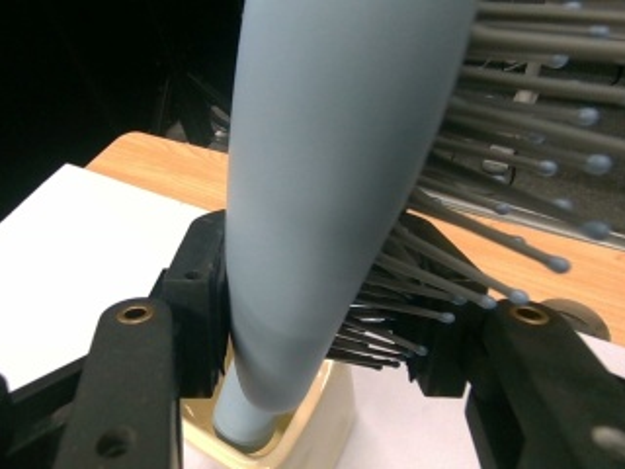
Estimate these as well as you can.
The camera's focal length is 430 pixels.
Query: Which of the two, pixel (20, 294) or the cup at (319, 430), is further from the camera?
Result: pixel (20, 294)
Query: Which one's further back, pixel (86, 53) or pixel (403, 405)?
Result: pixel (86, 53)
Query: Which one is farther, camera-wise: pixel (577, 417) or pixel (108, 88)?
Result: pixel (108, 88)
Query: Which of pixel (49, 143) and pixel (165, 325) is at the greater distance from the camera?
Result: pixel (49, 143)
